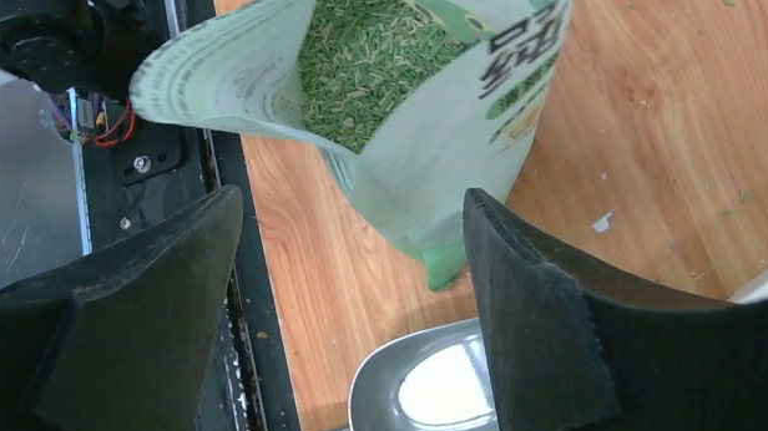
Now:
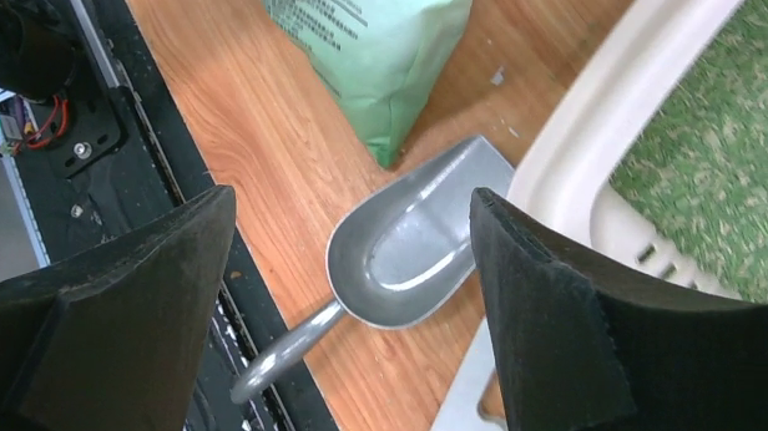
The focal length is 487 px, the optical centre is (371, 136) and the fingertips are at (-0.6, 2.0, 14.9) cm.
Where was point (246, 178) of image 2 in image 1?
[293, 245]
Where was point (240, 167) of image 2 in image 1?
[289, 230]
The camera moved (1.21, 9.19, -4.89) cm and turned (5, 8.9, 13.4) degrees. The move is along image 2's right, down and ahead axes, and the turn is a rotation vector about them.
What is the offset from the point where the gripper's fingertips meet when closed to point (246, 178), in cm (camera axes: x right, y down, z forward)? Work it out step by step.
In image 1: (293, 245)
Lens distortion: small
Corrected for the turn = (293, 245) rotated by (-5, -8.9, -13.4) degrees = (245, 320)
Parallax in y = 320 - 178 = 142 px
Pixels from centre = 320 - 136 = 184 px
Depth = (focal length · move down - pixels from centre · move ahead) / parallax = (487 · 9.19 - 184 · (-4.89)) / 142 = (4475.53 - (-899.76)) / 142 = 5375.29 / 142 = 37.9 cm
Right of the camera = (x - centre x) · depth / focal length = (246 - 371) · 37.9 / 487 = -9.7 cm
Down from the camera = (y - centre y) · depth / focal length = (178 - 136) · 37.9 / 487 = 3.3 cm
Offset = (right, down, depth) - fingertips = (-9.7, 3.3, 37.9) - (-0.6, 2.0, 14.9) = (-9.1, 1.3, 23.0) cm
Between the fingers? no
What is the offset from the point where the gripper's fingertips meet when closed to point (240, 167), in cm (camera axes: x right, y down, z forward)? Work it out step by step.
In image 1: (289, 230)
Lens distortion: small
Corrected for the turn = (289, 230) rotated by (-5, -8.9, -13.4) degrees = (237, 306)
Parallax in y = 306 - 167 = 139 px
Pixels from centre = 306 - 136 = 170 px
Depth = (focal length · move down - pixels from centre · move ahead) / parallax = (487 · 9.19 - 170 · (-4.89)) / 139 = (4475.53 - (-831.3)) / 139 = 5306.83 / 139 = 38.2 cm
Right of the camera = (x - centre x) · depth / focal length = (240 - 371) · 38.2 / 487 = -10.3 cm
Down from the camera = (y - centre y) · depth / focal length = (167 - 136) · 38.2 / 487 = 2.4 cm
Offset = (right, down, depth) - fingertips = (-10.3, 2.4, 38.2) - (-0.6, 2.0, 14.9) = (-9.7, 0.4, 23.3) cm
Between the fingers? no
